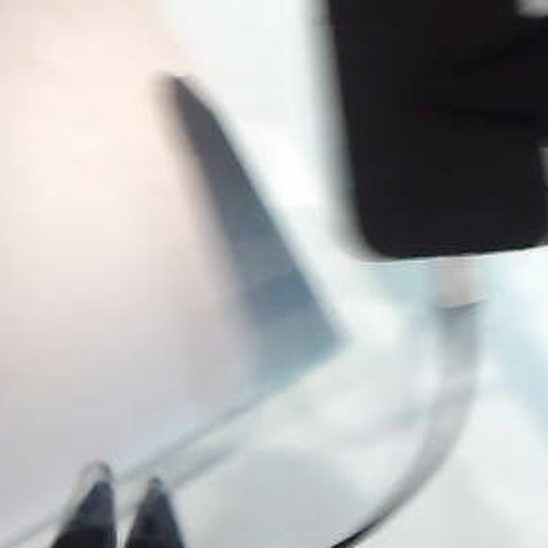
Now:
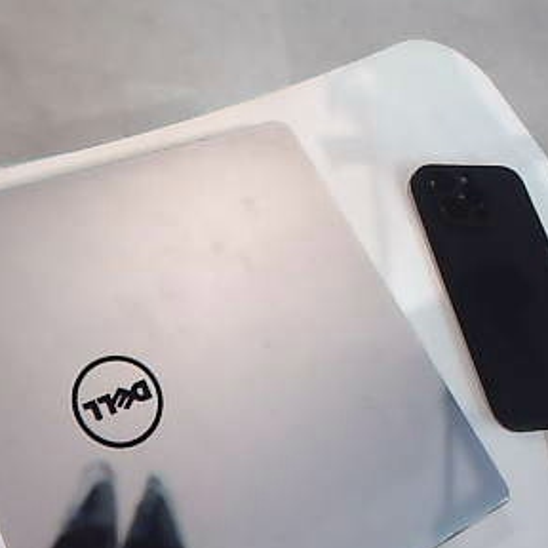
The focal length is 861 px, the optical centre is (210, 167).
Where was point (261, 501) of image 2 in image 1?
[61, 343]
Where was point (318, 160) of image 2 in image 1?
out of view
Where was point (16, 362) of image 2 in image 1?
out of view
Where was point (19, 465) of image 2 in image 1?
out of view
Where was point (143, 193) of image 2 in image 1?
out of view
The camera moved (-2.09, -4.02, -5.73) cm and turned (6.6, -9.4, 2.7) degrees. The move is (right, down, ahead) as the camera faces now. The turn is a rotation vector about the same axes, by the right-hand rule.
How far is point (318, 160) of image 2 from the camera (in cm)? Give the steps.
Same point in image 1: out of view, so can't triangulate
Depth by eye ≈ 51.8 cm
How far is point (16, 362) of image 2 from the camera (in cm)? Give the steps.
Same point in image 1: out of view, so can't triangulate
Depth by eye ≈ 36.8 cm
